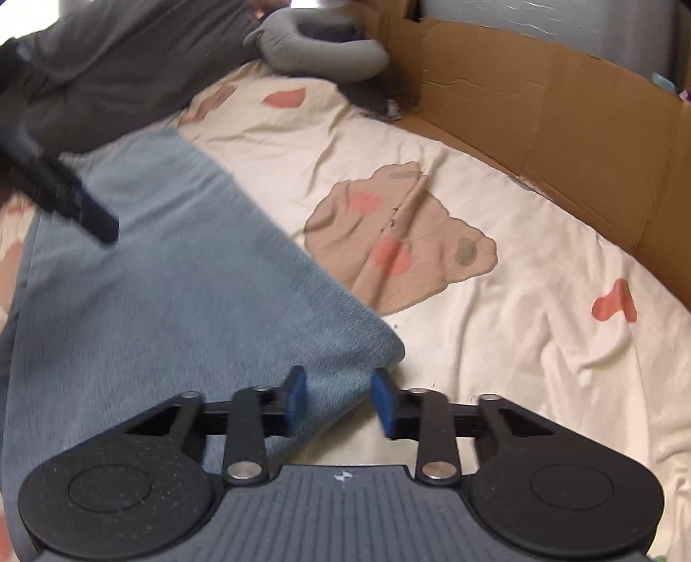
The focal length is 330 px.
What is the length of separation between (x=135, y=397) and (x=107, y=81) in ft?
2.479

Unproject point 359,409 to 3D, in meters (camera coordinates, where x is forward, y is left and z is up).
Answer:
(0.182, -0.008, -0.074)

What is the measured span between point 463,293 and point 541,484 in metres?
0.212

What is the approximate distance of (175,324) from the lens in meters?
0.215

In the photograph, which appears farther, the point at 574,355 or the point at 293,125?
the point at 293,125

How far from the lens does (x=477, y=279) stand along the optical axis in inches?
10.33

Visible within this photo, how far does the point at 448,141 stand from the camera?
1.799ft

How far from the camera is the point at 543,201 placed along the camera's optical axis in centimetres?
36.4

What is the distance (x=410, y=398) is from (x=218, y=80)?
2.591ft

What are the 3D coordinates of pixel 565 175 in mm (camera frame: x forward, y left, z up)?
(374, -306, 152)

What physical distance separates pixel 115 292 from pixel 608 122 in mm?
567

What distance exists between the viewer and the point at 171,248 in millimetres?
269

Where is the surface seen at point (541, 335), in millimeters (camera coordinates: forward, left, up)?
(220, -150, -40)

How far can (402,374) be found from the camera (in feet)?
0.657

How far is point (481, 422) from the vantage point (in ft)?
0.259

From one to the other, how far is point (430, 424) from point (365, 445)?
0.107 m

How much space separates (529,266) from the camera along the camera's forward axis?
0.904ft

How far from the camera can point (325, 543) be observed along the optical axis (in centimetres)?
4.1

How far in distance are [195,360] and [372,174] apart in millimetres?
291

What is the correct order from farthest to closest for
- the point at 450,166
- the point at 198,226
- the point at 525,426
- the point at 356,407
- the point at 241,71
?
the point at 241,71 → the point at 450,166 → the point at 198,226 → the point at 356,407 → the point at 525,426

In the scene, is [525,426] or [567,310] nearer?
[525,426]

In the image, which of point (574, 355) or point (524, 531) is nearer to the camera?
point (524, 531)

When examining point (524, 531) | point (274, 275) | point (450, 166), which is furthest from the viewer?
point (450, 166)
